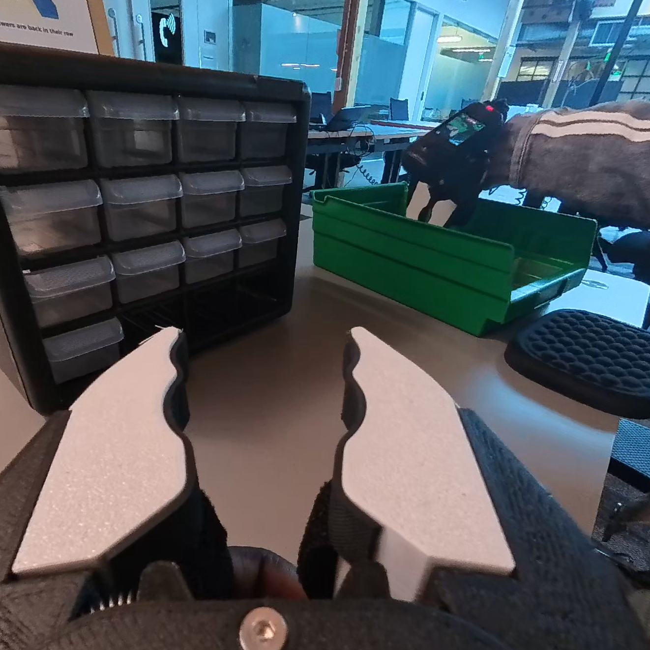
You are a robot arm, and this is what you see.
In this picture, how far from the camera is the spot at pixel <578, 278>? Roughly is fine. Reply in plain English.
About 54 cm.

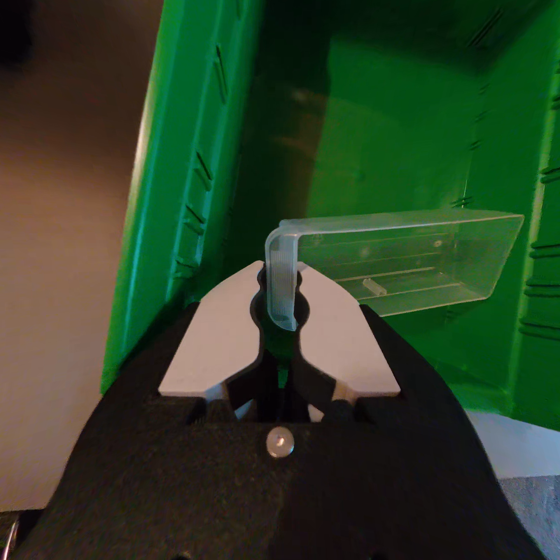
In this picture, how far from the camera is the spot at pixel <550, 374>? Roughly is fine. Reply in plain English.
About 13 cm.

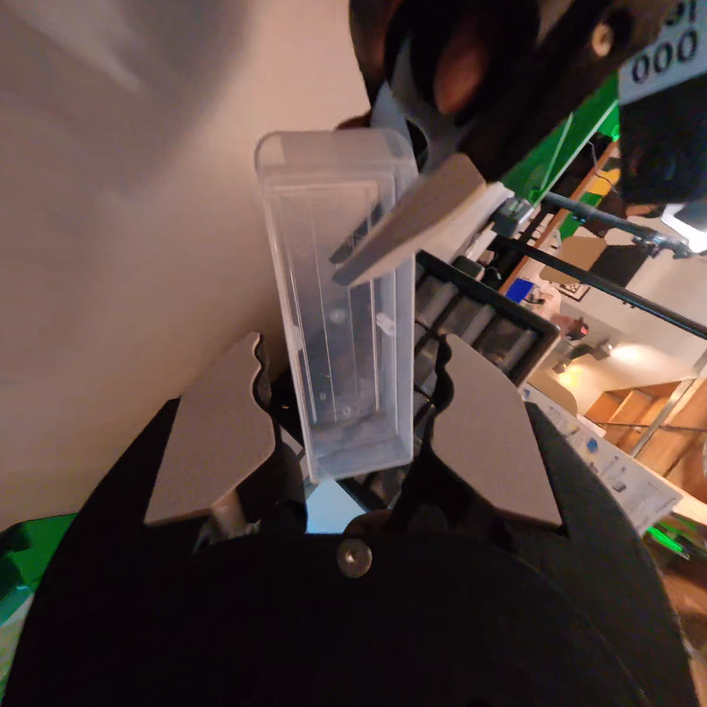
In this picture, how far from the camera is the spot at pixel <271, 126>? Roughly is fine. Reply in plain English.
About 18 cm.

